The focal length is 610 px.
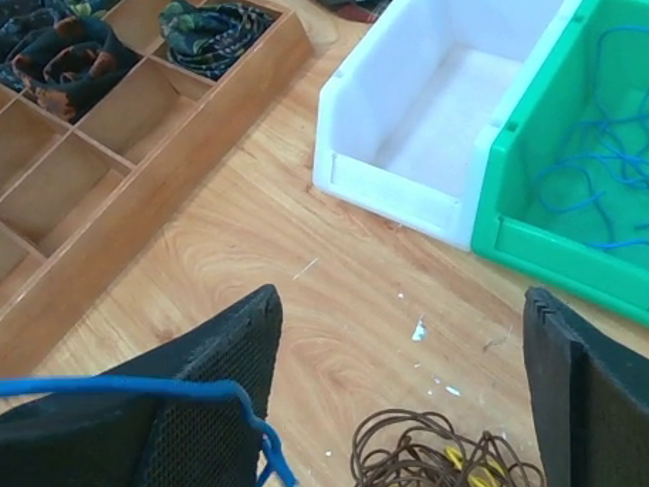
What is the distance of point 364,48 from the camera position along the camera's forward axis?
1.284 ft

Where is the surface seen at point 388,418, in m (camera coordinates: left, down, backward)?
(-0.037, 0.097, -0.343)

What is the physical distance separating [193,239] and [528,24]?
0.28 m

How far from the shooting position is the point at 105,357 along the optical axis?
1.454ft

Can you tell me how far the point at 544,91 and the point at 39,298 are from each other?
34.8cm

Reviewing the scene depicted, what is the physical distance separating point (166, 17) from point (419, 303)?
296 millimetres

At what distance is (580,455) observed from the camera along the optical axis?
9.2 cm

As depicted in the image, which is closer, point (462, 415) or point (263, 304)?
point (263, 304)

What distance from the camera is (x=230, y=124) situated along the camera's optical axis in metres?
0.49

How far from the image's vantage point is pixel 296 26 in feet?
1.62

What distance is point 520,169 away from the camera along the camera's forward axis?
1.113 ft

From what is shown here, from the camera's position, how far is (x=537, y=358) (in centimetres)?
12.5

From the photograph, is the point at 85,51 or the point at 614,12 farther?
the point at 85,51

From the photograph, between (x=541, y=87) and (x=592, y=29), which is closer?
(x=541, y=87)

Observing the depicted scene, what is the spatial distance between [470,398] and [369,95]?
0.677 ft

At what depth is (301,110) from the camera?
0.50 m

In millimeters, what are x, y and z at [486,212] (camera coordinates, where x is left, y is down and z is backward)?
(-91, -18, -333)

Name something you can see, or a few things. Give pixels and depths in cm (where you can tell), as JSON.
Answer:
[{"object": "blue strand", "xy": [114, 386]}, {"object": "wooden divider tray", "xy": [43, 192], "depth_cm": 50.1}]
